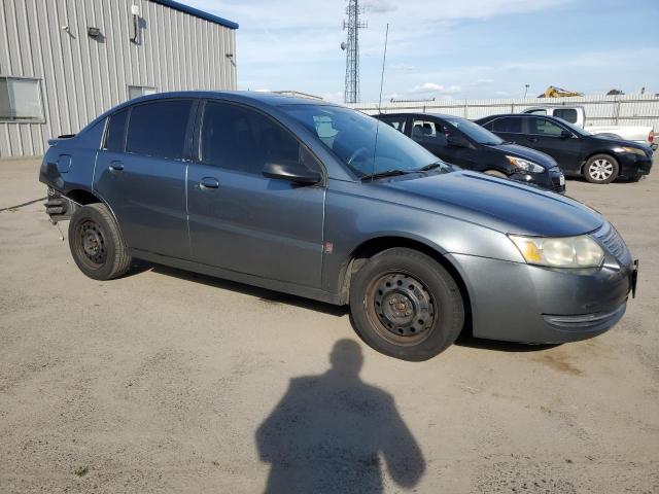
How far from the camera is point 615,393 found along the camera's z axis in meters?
2.99

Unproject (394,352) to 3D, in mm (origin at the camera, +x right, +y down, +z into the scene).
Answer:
(420, 677, 3342)

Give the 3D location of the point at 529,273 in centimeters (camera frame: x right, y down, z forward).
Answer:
(113, 15, 293)

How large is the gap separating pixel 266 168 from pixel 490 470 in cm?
215

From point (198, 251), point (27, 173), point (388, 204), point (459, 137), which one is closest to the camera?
point (388, 204)

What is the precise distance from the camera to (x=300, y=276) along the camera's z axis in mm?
3639

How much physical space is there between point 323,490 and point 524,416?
1.20m

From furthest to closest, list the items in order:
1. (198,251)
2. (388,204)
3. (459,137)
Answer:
1. (459,137)
2. (198,251)
3. (388,204)

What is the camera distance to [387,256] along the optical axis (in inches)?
129

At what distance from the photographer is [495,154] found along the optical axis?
8.04 meters

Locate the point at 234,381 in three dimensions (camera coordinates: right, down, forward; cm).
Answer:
(-56, 80, 309)

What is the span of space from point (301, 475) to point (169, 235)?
251 cm

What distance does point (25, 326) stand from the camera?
3840mm

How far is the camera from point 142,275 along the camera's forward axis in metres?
5.06

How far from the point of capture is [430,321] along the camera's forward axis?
3221 mm

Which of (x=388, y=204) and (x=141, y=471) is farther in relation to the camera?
(x=388, y=204)

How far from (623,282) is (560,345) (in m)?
0.66

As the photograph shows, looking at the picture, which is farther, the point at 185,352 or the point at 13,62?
the point at 13,62

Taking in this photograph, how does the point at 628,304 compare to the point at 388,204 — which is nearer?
the point at 388,204

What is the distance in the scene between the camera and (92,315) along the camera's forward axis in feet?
13.3

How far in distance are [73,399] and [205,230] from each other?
5.08 ft

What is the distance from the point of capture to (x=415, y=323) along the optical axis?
10.7 ft

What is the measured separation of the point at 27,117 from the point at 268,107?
555 inches
